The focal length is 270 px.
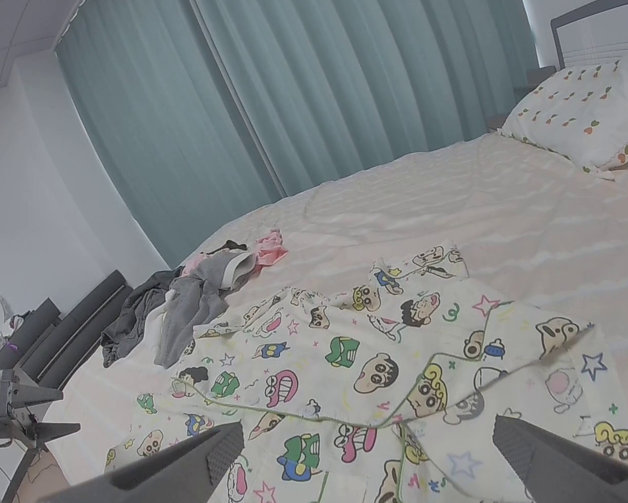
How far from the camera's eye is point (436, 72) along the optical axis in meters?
1.186

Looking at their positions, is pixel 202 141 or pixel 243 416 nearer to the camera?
pixel 243 416

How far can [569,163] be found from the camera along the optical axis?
44.7 centimetres

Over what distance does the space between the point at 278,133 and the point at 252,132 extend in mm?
186

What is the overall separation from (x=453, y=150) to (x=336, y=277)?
32.64 inches

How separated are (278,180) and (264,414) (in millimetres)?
1669

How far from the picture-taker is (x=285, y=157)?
169.3 cm

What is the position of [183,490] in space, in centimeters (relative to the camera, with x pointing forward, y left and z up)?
(5.0, 3.7, -5.9)

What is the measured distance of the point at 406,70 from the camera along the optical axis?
4.027 ft

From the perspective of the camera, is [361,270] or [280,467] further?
[361,270]

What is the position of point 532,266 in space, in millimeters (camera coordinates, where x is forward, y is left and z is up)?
(269, -274, -10)

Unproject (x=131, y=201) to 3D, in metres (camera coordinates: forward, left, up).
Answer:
(2.354, 1.745, 0.512)

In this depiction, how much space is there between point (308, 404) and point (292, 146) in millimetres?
1613

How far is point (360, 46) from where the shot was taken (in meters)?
1.238

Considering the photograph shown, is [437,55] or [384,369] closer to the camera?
[384,369]

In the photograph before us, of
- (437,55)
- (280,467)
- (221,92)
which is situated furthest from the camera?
(221,92)

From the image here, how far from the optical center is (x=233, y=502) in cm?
18.9

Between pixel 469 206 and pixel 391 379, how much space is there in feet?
1.340

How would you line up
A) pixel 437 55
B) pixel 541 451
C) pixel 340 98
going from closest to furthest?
pixel 541 451 < pixel 437 55 < pixel 340 98

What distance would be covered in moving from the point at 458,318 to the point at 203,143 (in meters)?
2.020

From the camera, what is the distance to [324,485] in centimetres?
17.4

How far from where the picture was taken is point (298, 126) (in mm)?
1570

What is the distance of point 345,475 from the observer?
0.569 feet
